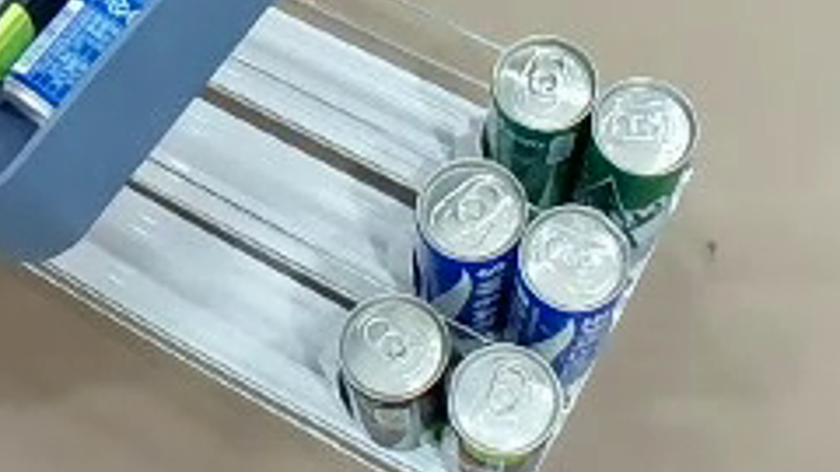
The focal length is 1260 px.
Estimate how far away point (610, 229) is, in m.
0.57
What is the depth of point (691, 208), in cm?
71.4
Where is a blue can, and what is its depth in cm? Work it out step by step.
Pixel: (575, 260)
Edge pixels: (520, 273), (615, 311)
Apparent span = sqrt((615 - 520)^2 + (311 - 273)^2) = 102 px
True span: about 4.7 cm
Depth = focal length * true span / apparent span = 1260 * 4.7 / 102 = 58.1 cm
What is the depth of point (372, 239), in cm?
71.8
